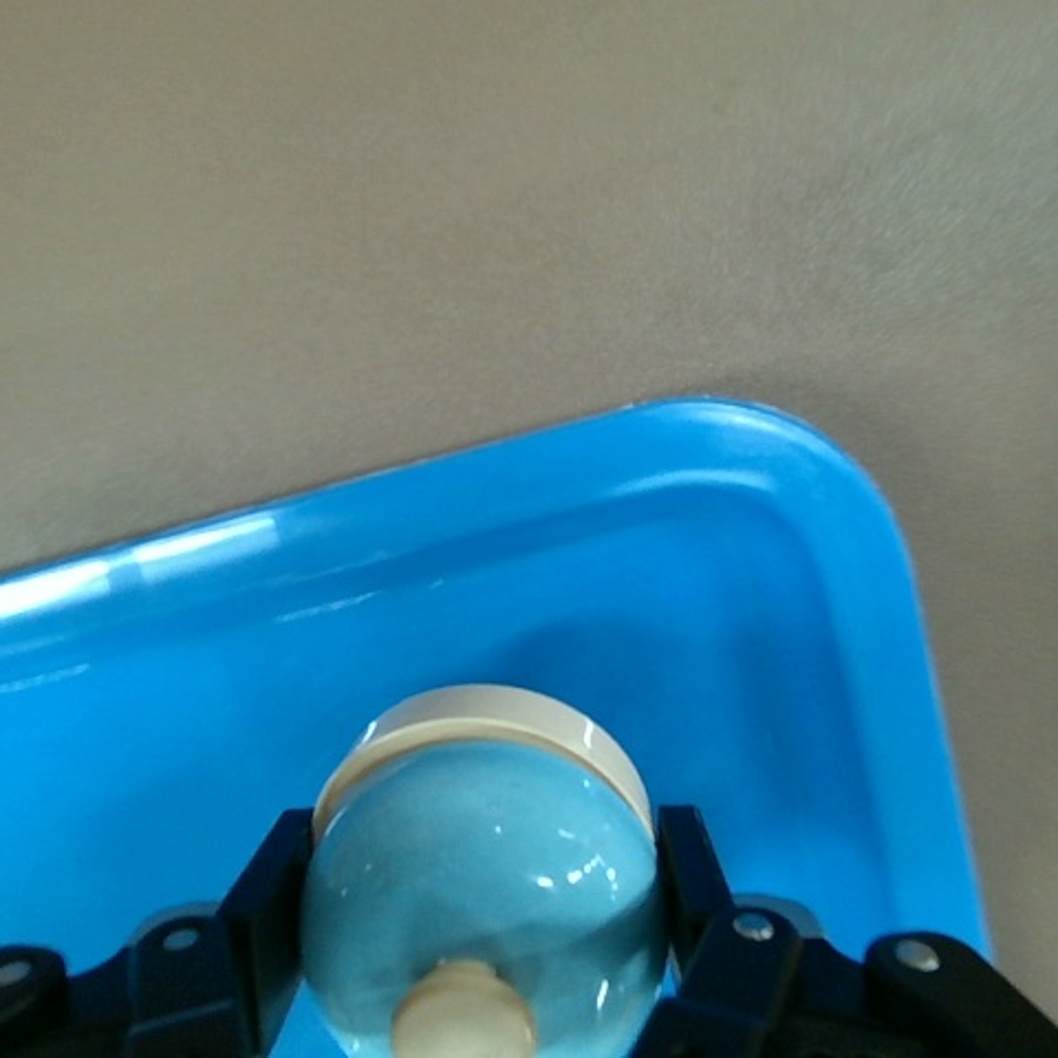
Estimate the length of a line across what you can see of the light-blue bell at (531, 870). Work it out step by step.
Real span ~ 5.2 cm
Endpoints: (309, 870), (657, 870)
Span in pixels = 657 - 309 = 348 px
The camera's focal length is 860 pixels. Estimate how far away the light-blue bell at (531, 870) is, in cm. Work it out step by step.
Depth = focal length * real span / span in pixels = 860 * 5.2 / 348 = 12.9 cm
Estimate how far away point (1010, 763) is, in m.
0.176
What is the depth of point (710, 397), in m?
0.168
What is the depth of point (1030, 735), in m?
0.175
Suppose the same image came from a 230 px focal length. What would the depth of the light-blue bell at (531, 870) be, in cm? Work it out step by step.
Depth = focal length * real span / span in pixels = 230 * 5.2 / 348 = 3.4 cm
